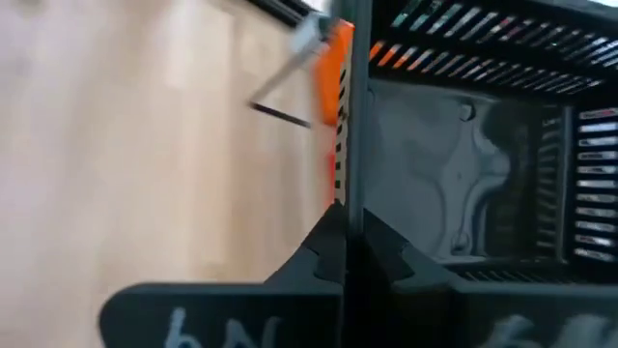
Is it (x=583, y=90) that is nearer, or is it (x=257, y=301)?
(x=257, y=301)

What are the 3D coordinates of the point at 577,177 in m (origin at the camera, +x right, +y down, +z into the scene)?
(0.186, 0.002, 0.214)

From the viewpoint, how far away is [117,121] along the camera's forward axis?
0.36m

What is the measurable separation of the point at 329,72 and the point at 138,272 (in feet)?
1.55

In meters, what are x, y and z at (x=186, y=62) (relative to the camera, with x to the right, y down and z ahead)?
(-0.178, -0.164, 0.455)

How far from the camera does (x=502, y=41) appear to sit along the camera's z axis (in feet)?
0.55

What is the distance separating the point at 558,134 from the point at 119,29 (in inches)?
19.26

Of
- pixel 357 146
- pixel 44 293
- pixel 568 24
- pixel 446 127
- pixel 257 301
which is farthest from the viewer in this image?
pixel 44 293

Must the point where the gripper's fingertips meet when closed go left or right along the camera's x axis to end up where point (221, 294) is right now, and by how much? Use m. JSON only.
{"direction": "left", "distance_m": 0.020}

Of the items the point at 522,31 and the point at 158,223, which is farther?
the point at 158,223

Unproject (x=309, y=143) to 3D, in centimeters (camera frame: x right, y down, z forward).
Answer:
(0.2, -5.7, 57.9)

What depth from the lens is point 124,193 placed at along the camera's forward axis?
0.34 meters

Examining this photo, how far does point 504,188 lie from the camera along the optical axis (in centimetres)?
21.4

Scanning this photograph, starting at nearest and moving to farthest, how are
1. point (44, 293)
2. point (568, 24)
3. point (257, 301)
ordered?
point (257, 301)
point (568, 24)
point (44, 293)

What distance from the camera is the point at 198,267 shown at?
1.237 ft

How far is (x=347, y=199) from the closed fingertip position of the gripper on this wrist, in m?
0.02

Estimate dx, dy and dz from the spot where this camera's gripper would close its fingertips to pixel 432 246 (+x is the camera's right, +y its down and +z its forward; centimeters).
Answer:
(6.8, 2.8, 9.0)

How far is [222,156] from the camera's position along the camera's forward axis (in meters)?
0.45

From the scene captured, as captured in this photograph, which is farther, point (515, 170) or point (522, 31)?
point (515, 170)

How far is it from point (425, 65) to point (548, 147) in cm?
11.7

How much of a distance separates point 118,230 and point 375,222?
32.9 cm

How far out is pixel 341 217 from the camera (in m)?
0.10

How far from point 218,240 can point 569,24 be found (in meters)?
0.39

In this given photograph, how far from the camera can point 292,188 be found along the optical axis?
0.52m

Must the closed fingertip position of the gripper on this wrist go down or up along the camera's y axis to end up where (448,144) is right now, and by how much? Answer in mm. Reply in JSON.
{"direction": "up", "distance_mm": 38}

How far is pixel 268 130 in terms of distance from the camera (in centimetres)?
52.0

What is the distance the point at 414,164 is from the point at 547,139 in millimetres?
109
